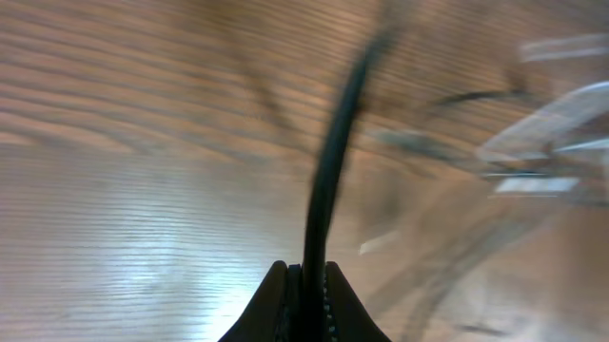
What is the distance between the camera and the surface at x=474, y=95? 32.3cm
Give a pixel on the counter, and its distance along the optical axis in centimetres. x=113, y=190, 22.6cm
